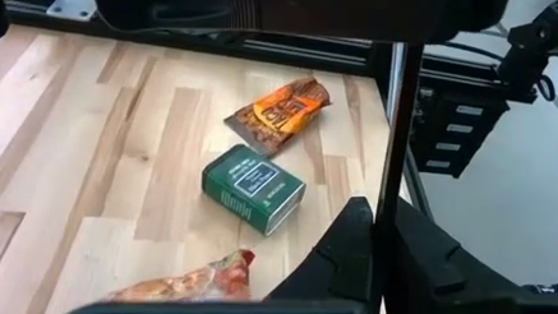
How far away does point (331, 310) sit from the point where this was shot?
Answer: About 3.5 cm.
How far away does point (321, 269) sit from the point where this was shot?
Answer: About 6.7 cm.
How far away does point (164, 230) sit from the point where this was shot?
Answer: About 38.1 cm.
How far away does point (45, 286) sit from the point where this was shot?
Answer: About 33.3 cm.
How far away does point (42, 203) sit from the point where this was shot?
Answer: About 38.2 cm.
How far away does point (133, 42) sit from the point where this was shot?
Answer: About 57.2 cm.
